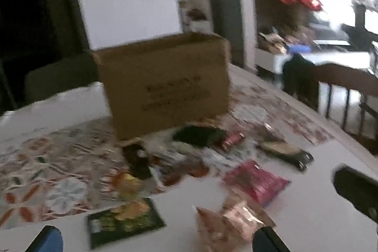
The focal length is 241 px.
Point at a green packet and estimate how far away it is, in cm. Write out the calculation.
Position in the image: (125, 222)
Edge pixels: (87, 233), (157, 211)
Apparent span = √((157 - 87)² + (233 - 211)²) = 73 px
Actual span ≈ 9.1 cm
Depth = focal length × actual span / apparent span = 241 × 9.1 / 73 = 30.0 cm
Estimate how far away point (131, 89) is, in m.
0.387
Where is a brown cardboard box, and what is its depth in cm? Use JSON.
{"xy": [168, 87], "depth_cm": 40.1}
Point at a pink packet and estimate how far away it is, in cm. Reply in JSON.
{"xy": [256, 183], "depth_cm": 27.8}
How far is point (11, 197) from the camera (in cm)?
36.7
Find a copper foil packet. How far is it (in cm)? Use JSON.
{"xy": [228, 228], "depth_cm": 22.4}
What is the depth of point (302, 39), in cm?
205.0
